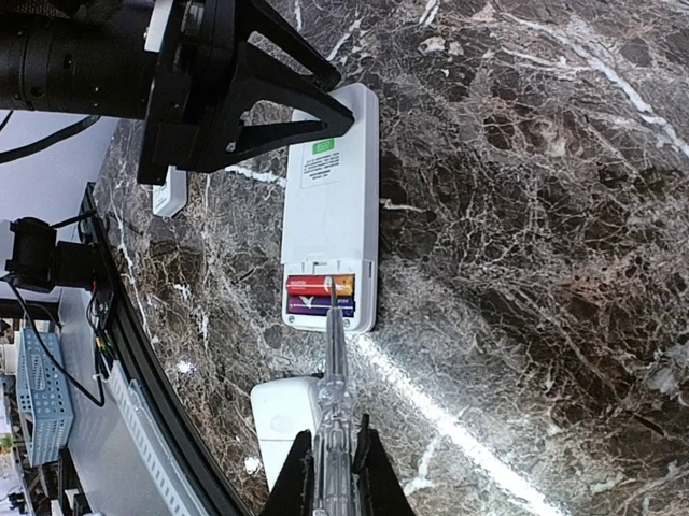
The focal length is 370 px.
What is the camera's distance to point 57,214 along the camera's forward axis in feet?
1.839

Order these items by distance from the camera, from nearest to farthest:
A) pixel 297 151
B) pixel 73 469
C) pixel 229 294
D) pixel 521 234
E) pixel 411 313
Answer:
pixel 521 234 → pixel 411 313 → pixel 297 151 → pixel 229 294 → pixel 73 469

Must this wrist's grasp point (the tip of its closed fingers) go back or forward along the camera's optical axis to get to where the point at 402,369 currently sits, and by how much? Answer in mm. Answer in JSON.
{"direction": "forward", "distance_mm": 79}

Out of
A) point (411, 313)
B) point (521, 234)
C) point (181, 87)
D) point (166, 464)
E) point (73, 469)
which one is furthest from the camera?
point (73, 469)

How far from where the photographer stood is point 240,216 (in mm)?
261

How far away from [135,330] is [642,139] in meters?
0.444

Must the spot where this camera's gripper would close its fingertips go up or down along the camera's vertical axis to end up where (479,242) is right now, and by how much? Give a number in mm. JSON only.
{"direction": "up", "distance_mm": 59}

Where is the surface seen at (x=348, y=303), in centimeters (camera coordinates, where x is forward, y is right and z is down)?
(17.8, 0.7, 2.2)

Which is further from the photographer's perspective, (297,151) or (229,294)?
(229,294)

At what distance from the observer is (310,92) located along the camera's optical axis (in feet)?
0.494

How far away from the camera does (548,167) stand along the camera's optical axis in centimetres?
14.0

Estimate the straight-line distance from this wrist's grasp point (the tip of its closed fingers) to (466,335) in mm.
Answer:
88

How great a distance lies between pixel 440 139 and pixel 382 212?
4.8cm

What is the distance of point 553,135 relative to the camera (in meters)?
0.139

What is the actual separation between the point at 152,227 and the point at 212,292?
0.457 feet

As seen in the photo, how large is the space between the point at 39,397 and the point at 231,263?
55.6 centimetres

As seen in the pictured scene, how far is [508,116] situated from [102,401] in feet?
1.669

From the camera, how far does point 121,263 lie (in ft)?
1.314

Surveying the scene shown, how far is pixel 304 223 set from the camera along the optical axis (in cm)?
19.9

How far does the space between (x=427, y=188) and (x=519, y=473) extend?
0.142 m

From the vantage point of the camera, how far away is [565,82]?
13.5 centimetres

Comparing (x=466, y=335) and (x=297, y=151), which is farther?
(x=297, y=151)

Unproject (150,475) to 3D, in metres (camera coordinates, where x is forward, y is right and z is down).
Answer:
(0.318, -0.200, 0.236)

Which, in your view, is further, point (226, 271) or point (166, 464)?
point (166, 464)

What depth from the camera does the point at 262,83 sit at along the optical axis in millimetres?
129

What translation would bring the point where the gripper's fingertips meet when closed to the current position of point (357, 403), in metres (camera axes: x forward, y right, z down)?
(0.092, 0.012, 0.025)

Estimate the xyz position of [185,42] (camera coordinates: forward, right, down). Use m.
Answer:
(0.111, -0.054, -0.079)
